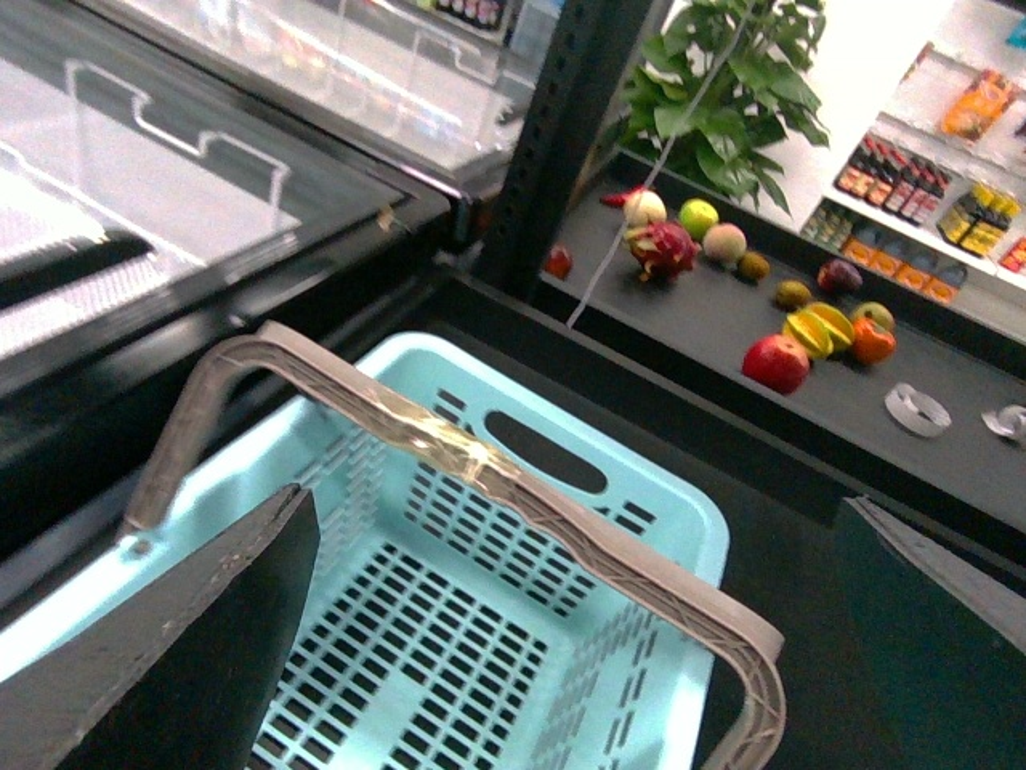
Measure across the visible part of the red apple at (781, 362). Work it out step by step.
Actual size ≈ 9.3 cm
Edges: (752, 348), (806, 375)
Size in pixels = √((806 - 752)² + (375 - 348)²) = 60 px
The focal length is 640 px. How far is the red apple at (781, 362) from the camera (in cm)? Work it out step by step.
Depth = focal length × actual size / size in pixels = 640 × 9.3 / 60 = 99.2 cm
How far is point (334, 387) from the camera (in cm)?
27.0
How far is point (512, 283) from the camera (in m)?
0.888
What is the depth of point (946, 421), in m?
1.127
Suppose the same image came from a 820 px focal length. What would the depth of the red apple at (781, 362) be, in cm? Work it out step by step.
Depth = focal length × actual size / size in pixels = 820 × 9.3 / 60 = 127.1 cm
